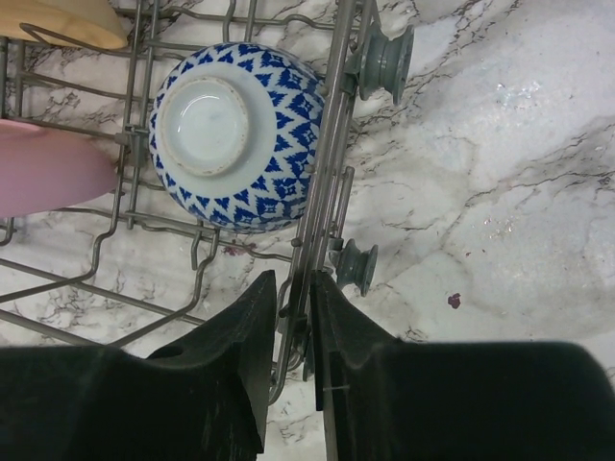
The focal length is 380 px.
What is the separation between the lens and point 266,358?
5.16 inches

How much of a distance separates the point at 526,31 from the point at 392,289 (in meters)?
0.17

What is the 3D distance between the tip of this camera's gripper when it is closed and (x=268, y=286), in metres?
0.01

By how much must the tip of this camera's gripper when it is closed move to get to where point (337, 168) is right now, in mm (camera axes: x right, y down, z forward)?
(17, -46, 6)

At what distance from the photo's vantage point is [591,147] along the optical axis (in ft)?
0.67

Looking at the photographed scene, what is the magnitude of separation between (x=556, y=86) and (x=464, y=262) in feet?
0.36

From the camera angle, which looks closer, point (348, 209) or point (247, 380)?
point (247, 380)

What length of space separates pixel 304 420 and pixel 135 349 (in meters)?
0.14

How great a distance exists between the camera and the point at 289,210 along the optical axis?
21.7 cm

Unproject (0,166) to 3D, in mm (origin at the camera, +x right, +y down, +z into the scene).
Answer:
(-143, -31, 171)

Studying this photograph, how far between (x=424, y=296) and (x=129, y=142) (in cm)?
22.9

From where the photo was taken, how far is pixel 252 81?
0.610ft

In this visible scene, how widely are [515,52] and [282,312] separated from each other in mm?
192

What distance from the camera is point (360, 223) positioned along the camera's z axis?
9.49 inches

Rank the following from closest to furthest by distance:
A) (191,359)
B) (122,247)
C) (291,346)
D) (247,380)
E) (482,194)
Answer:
(191,359)
(247,380)
(291,346)
(482,194)
(122,247)

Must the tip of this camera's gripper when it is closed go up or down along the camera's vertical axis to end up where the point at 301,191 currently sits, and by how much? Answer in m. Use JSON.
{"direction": "up", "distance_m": 0.042}

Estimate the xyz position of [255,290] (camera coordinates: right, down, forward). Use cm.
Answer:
(-1.8, 1.9, 12.4)

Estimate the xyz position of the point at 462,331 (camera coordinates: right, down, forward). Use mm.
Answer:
(95, 61, 233)

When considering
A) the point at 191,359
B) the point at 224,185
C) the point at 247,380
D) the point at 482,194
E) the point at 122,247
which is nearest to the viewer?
the point at 191,359

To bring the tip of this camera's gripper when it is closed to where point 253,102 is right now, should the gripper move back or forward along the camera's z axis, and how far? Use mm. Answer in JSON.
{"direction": "forward", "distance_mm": 35}

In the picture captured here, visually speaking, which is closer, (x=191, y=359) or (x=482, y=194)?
(x=191, y=359)

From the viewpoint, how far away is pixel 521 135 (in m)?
0.21

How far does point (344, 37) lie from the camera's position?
13.9 cm

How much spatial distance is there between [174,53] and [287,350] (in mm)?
217

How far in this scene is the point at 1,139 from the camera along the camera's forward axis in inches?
7.06

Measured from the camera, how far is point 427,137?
22.5 cm

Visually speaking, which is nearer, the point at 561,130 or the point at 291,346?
the point at 291,346
